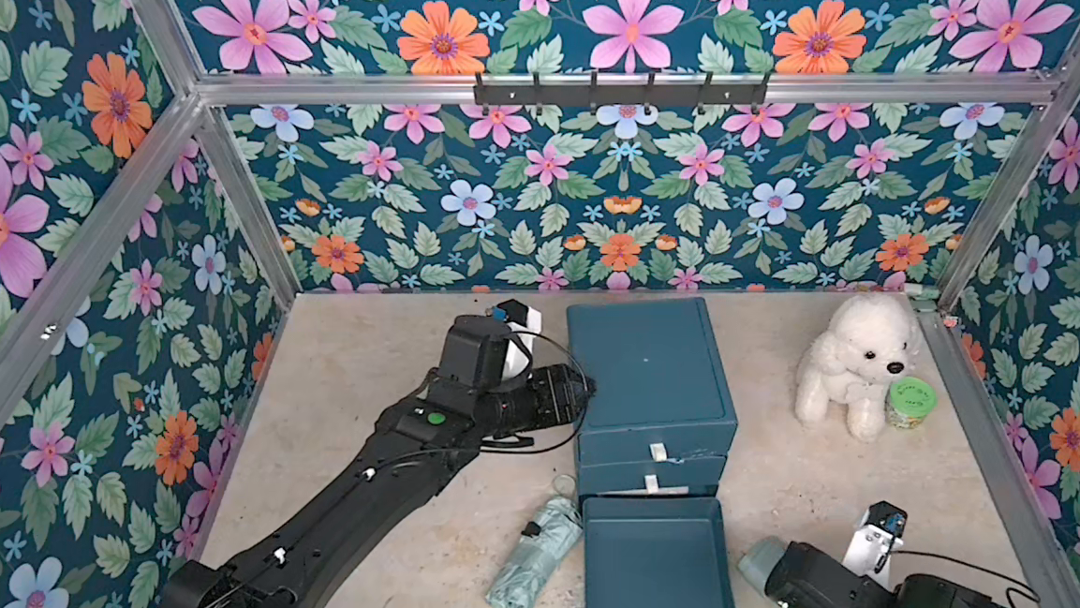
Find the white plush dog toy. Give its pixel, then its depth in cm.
(871, 341), 92.5 cm
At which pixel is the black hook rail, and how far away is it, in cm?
(651, 96), 93.6 cm
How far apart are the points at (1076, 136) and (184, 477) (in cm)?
133.5
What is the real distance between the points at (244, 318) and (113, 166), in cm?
35.2
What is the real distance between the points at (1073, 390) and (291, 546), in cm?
101.5
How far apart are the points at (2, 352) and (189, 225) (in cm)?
38.7
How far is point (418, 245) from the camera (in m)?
1.185
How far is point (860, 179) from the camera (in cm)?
108.6
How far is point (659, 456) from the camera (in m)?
0.800
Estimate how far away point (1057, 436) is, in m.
0.993
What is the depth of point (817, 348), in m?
0.969
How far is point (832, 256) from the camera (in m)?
1.209
